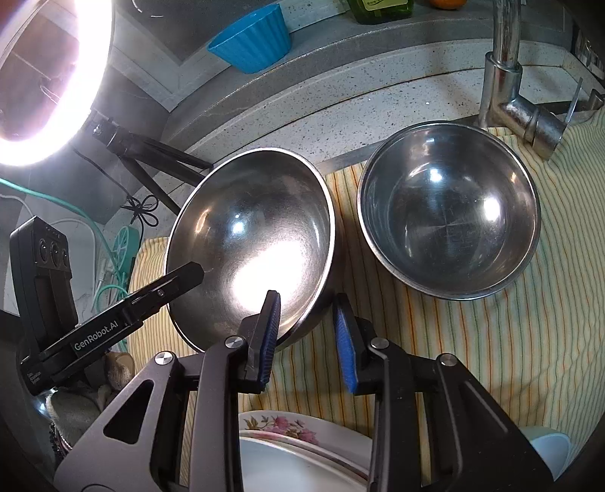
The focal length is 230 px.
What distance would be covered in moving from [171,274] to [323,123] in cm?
22.6

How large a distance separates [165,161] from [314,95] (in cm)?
18.4

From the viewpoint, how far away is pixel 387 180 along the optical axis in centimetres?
12.8

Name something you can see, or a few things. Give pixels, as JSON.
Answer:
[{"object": "ring light", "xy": [56, 94]}, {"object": "faucet", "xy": [507, 76]}]

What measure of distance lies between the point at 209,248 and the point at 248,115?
0.18 metres

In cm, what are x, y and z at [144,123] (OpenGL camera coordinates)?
(-25.7, 18.9, -27.7)

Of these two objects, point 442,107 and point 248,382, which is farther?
point 442,107

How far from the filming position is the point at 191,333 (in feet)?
0.45

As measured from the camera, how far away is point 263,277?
16.4 centimetres

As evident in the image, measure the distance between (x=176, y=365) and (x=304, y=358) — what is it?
110 mm

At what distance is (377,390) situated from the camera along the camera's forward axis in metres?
0.06

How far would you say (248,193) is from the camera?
6.49 inches

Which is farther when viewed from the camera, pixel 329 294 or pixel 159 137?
pixel 159 137

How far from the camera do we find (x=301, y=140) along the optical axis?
0.26 m

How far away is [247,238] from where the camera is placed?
0.564 feet

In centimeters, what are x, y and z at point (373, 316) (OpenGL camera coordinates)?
(4.6, -5.0, -14.3)

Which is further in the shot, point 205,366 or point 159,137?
point 159,137

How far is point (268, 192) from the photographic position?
161 mm
